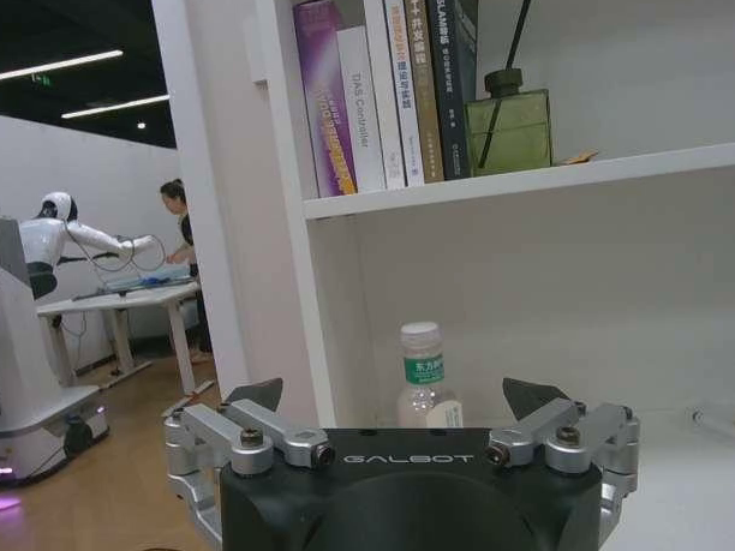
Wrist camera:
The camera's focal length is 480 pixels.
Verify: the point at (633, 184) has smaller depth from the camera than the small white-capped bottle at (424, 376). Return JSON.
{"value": false}
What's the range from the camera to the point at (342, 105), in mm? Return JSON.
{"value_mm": 494}
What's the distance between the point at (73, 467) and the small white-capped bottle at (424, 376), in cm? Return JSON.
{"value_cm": 259}
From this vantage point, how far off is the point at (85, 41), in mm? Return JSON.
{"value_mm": 5226}
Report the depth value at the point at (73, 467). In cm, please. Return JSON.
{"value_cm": 237}
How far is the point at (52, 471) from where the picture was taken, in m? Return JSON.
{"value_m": 2.32}
